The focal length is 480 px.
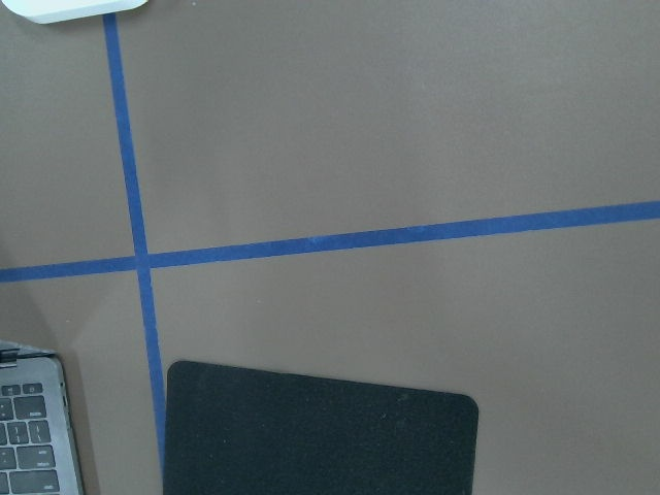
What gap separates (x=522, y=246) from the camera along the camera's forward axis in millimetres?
284

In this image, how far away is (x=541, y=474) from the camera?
290 millimetres

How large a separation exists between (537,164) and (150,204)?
0.252 m

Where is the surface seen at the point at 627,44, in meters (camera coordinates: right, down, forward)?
(0.167, -0.113, 0.266)

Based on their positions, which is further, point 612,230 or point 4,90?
point 4,90

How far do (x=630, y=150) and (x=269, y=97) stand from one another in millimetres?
217

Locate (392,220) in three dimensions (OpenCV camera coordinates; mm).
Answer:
(39, -16, 298)

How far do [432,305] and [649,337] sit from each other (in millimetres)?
124

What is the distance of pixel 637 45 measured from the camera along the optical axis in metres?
0.265

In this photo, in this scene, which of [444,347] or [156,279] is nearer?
[444,347]

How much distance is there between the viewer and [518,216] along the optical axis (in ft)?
0.930

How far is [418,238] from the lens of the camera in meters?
0.295

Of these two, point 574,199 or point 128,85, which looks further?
point 128,85

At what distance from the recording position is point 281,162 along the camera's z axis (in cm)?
30.9

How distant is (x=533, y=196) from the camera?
28.1cm

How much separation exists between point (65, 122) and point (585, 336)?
371 millimetres

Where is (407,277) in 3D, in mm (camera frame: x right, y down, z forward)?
(49, 20, 298)

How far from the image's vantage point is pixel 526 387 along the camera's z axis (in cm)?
28.9

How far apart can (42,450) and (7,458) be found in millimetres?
32

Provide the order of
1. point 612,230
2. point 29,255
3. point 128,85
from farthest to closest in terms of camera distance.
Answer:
point 29,255
point 128,85
point 612,230

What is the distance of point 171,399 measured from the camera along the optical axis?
1.096ft

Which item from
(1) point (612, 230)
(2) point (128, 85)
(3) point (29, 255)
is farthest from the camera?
(3) point (29, 255)
